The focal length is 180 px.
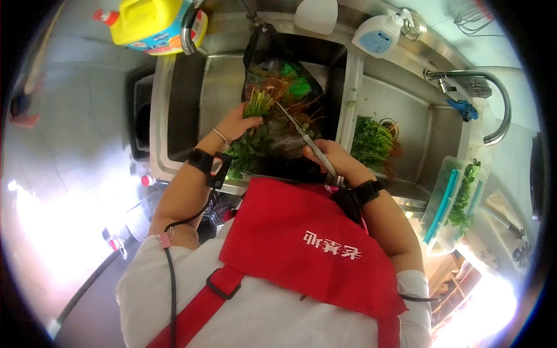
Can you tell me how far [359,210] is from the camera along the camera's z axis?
1.079 ft

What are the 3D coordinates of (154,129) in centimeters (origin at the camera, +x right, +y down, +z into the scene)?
(-38.3, -15.4, 47.4)

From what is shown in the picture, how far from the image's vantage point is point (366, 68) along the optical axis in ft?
2.049

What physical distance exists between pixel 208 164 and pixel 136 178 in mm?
899

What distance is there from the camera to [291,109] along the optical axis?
1.548 feet

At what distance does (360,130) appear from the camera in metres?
0.564

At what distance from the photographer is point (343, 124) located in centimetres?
43.2

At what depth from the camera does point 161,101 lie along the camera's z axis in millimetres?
441

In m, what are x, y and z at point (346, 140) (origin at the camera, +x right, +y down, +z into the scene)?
(0.202, -0.101, 0.446)

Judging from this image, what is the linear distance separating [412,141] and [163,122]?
0.984m

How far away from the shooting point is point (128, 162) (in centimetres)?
86.7

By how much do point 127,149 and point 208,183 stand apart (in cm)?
94.6

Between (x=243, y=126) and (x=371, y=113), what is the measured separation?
0.546 meters

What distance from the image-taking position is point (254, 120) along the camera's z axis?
0.382 metres

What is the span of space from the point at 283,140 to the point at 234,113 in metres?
0.159

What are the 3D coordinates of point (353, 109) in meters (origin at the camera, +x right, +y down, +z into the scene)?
(0.217, -0.181, 0.414)

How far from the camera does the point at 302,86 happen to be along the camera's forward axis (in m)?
0.460
